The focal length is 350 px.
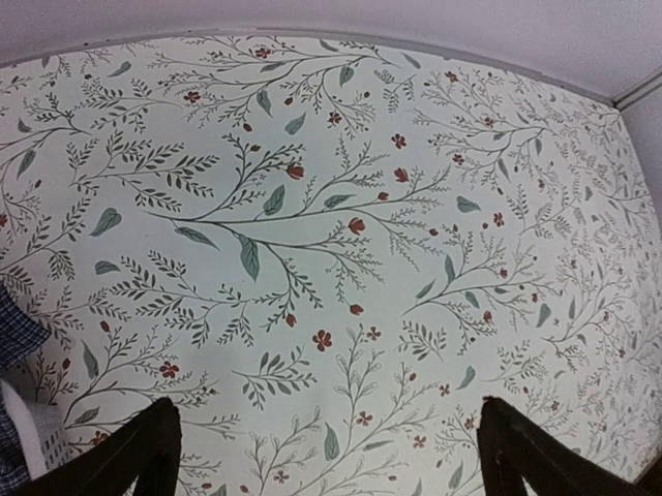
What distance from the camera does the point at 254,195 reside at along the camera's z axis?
0.298 m

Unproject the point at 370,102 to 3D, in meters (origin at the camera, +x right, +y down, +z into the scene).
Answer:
(0.046, -0.150, 0.354)

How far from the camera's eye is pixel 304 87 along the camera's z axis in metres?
0.338

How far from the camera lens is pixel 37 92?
262mm

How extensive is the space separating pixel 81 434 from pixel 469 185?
0.447m

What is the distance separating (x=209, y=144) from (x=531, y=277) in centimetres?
36.8

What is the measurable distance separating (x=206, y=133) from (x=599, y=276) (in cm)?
52.6

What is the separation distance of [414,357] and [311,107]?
257 millimetres

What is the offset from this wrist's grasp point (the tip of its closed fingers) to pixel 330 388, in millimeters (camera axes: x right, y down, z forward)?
(2, 68, 182)

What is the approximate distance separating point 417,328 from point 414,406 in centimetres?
7.3

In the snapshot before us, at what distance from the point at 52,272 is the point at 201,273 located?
0.137 m

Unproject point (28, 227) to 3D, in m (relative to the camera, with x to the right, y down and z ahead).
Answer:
(-0.268, -0.014, 0.237)

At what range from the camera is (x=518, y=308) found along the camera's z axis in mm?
343

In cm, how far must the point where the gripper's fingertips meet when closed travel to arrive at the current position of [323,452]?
20.8

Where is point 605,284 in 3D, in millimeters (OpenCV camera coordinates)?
(400, 60, 398)

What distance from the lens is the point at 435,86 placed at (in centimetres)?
38.7

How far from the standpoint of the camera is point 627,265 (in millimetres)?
426

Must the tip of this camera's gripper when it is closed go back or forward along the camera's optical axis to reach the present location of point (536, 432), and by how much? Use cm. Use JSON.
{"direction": "back", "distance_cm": 2.6}

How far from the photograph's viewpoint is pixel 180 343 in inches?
10.00

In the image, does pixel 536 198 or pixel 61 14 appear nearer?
pixel 61 14

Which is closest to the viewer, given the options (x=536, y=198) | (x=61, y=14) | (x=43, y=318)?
(x=43, y=318)

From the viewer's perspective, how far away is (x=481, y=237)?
350 mm

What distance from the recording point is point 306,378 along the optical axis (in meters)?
0.273

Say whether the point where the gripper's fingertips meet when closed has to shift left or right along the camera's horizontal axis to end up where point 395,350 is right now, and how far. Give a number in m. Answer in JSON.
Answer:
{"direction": "right", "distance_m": 0.059}

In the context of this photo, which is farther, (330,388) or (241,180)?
(241,180)

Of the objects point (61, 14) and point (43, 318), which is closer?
point (43, 318)

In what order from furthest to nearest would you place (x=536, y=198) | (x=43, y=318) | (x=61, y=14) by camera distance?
(x=536, y=198) > (x=61, y=14) > (x=43, y=318)
